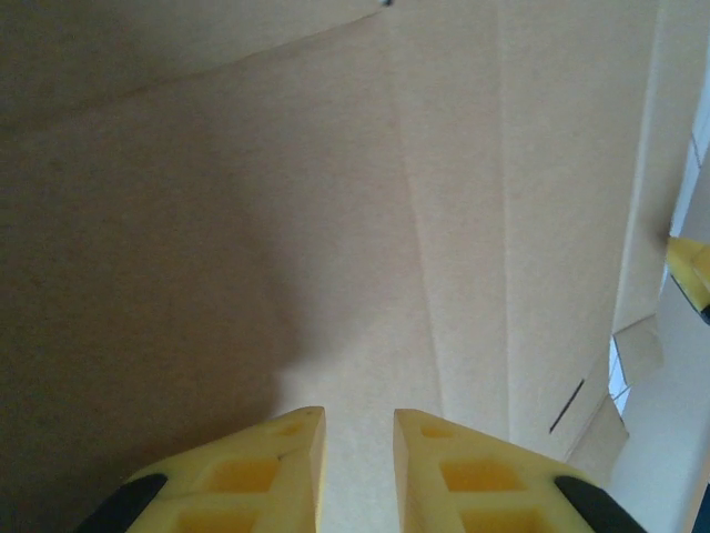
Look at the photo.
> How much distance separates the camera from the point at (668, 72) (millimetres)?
302
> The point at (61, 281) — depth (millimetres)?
64
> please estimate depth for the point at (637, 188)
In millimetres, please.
321
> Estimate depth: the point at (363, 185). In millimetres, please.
106
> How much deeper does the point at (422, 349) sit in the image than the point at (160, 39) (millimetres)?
81
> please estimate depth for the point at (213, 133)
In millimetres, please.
76
